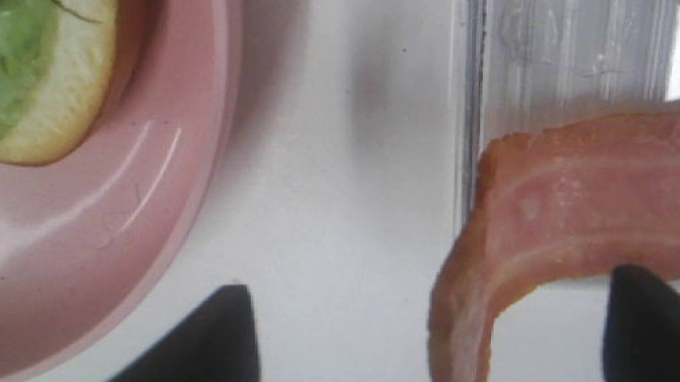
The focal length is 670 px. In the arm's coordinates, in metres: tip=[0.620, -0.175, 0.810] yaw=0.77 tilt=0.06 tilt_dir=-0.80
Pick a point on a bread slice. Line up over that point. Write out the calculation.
Bread slice: pixel (67, 94)
Where the gripper would land: (414, 167)
Error right in the picture ≈ -0.076 m
Error up in the picture ≈ 0.028 m
Picture right, in the arm's axes = (cos(yaw), sin(yaw)) = (cos(0.77), sin(0.77)) = (0.718, 0.696)
Picture up, in the arm's axes = (-sin(yaw), cos(yaw)) = (-0.696, 0.718)
Move = error right * picture right + error up * picture up = -0.076 * (0.718, 0.696) + 0.028 * (-0.696, 0.718) = (-0.074, -0.033) m
Target = tip + move = (0.620, -0.175) + (-0.074, -0.033) = (0.546, -0.208) m
Distance to move = sqrt((-0.074)^2 + (-0.033)^2) = 0.081 m
Lined up before moving (within 0.02 m)? 0.081 >= 0.02, so no
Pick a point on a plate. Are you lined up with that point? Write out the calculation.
Plate: pixel (89, 227)
Where the gripper would land: (414, 167)
Error right in the picture ≈ -0.088 m
Error up in the picture ≈ -0.016 m
Picture right, in the arm's axes = (cos(yaw), sin(yaw)) = (cos(0.77), sin(0.77)) = (0.718, 0.696)
Picture up, in the arm's axes = (-sin(yaw), cos(yaw)) = (-0.696, 0.718)
Move = error right * picture right + error up * picture up = -0.088 * (0.718, 0.696) + (-0.016) * (-0.696, 0.718) = (-0.052, -0.073) m
Target = tip + move = (0.620, -0.175) + (-0.052, -0.073) = (0.568, -0.248) m
Distance to move = sqrt((-0.052)^2 + (-0.073)^2) = 0.090 m
Lined up (within 0.02 m)? 0.090 >= 0.02, so no
